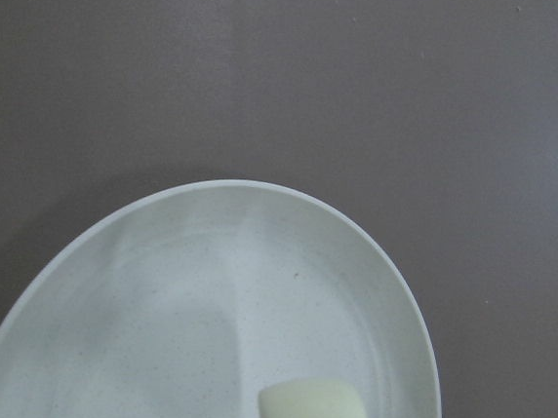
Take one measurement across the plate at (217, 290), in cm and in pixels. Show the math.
True size ~ 19.5 cm
Edge pixels: (4, 320), (422, 320)
Apparent size = 422 - 4 = 418 px
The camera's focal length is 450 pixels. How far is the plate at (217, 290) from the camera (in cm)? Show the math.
Depth = focal length * true size / apparent size = 450 * 19.5 / 418 = 21.0 cm
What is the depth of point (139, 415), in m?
0.192
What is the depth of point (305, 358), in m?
0.227
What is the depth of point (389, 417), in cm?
23.5
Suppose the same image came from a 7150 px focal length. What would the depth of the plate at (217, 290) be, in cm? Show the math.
Depth = focal length * true size / apparent size = 7150 * 19.5 / 418 = 333.6 cm
